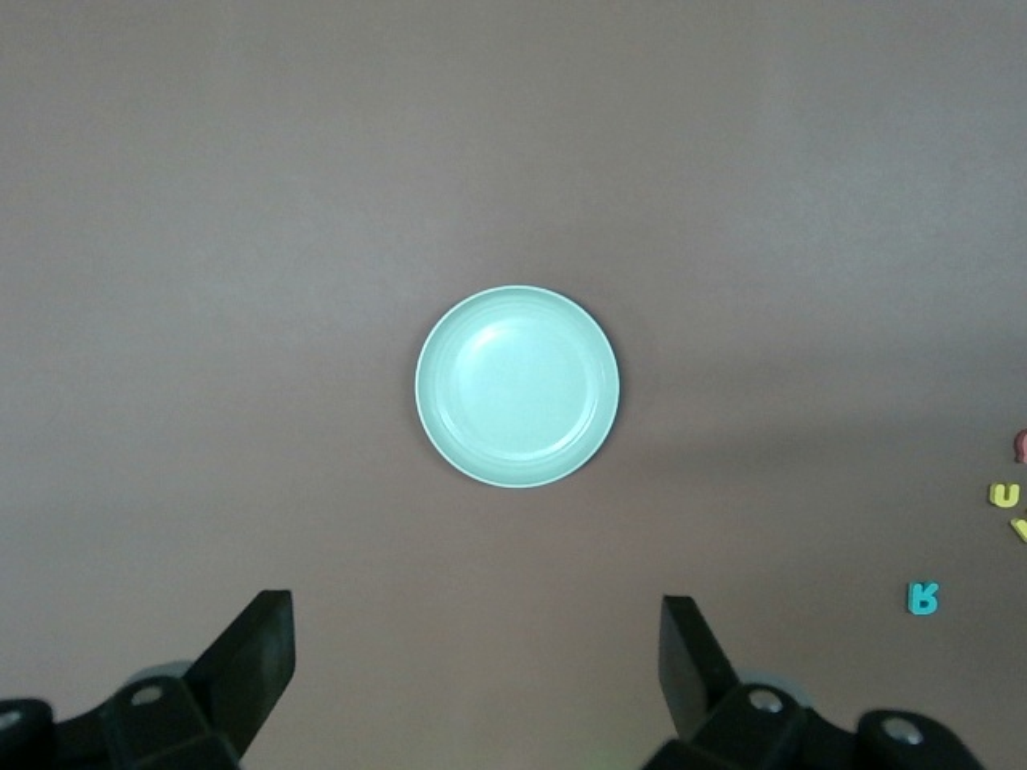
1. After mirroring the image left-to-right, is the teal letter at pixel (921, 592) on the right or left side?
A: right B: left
B
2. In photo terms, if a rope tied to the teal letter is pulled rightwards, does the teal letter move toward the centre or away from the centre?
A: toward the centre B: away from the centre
B
